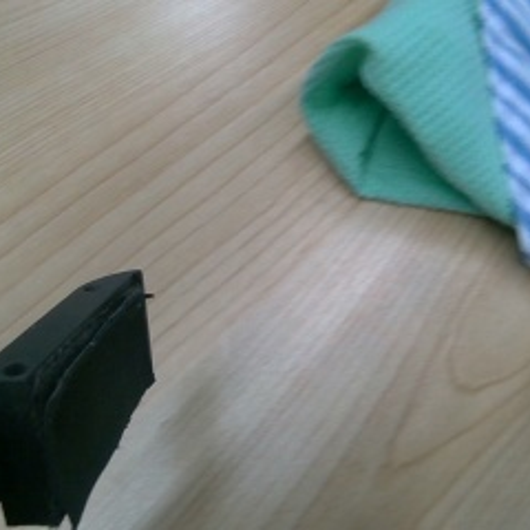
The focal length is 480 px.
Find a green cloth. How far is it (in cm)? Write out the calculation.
Pixel: (396, 100)
Opposite edges: (311, 136), (492, 104)
Size in the image = sqrt((492 - 311)^2 + (136 - 104)^2) = 184 px
Actual size ≈ 5.7 cm
Distance = focal length * actual size / size in the image = 480 * 5.7 / 184 = 14.9 cm
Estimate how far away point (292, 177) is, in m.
0.157
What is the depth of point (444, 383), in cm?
13.0
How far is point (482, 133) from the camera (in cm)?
14.3
